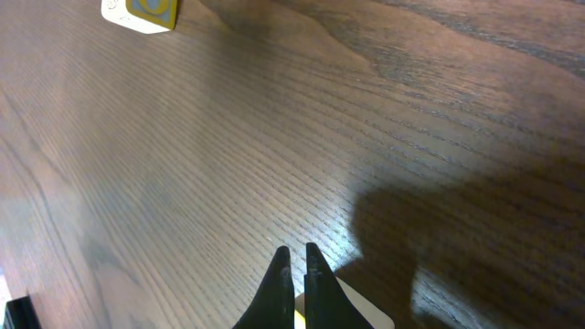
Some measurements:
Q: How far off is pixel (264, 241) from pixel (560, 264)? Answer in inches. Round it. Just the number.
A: 4
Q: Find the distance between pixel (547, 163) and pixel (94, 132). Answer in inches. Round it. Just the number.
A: 12
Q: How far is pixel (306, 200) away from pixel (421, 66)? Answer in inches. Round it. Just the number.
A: 3
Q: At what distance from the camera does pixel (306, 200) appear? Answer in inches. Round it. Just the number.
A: 5
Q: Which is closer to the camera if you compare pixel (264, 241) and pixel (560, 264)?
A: pixel (560, 264)
